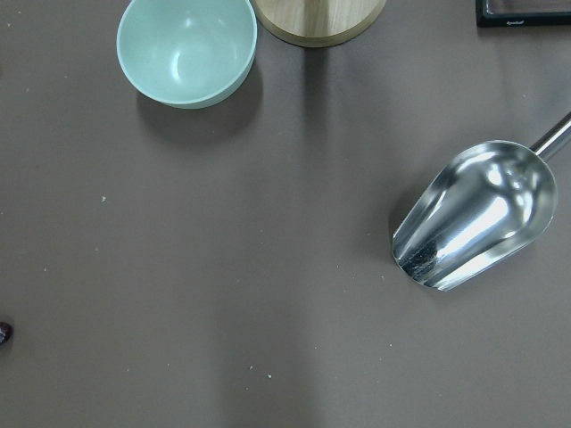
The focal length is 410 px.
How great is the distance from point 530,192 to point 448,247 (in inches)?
3.31

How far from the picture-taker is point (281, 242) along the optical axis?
408 mm

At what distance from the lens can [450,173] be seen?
36.7cm

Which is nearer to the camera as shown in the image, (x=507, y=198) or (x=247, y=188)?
(x=507, y=198)

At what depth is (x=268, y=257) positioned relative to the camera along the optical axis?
0.41 meters

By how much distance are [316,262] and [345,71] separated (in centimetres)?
19.8

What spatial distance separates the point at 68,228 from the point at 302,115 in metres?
0.27

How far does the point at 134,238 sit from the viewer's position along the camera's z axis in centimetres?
42.2

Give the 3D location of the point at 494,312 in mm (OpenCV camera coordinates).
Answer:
(192, 92, 380)

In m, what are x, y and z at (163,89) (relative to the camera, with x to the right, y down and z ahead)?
(-0.124, -0.125, 0.417)

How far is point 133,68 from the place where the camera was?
398mm

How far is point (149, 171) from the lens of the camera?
16.95 inches

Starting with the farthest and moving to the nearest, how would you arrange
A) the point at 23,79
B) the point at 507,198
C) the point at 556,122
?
the point at 23,79 → the point at 556,122 → the point at 507,198

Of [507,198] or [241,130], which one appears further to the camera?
[241,130]

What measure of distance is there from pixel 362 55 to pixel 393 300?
249mm

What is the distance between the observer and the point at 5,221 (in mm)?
439

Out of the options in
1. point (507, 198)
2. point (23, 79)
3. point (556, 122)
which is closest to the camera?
point (507, 198)

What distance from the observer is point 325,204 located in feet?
1.34

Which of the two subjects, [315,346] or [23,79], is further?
[23,79]

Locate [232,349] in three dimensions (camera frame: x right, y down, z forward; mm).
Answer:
(-52, 132, 399)

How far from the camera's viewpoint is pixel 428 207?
373 millimetres

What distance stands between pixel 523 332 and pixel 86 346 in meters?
0.42

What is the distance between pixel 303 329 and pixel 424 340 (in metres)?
0.11
